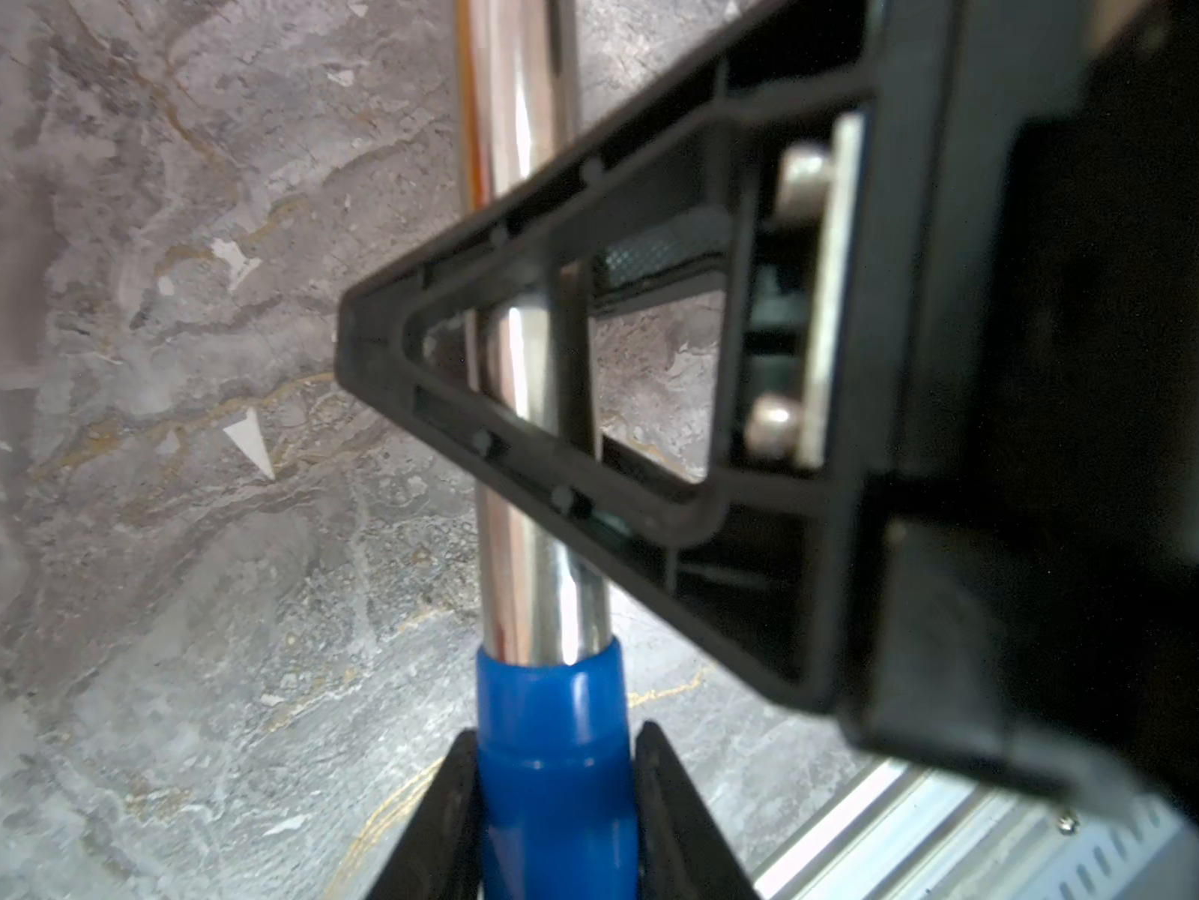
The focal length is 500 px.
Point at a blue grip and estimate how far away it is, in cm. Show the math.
Pixel: (554, 757)
Opposite edges: (480, 776), (631, 770)
Apparent size = √((631 − 480)² + (776 − 770)²) = 151 px
Actual size ≈ 2.3 cm
Depth = focal length × actual size ÷ apparent size = 500 × 2.3 ÷ 151 = 7.6 cm
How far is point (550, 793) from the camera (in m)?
0.074
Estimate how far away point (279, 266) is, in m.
0.147
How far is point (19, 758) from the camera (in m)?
0.141
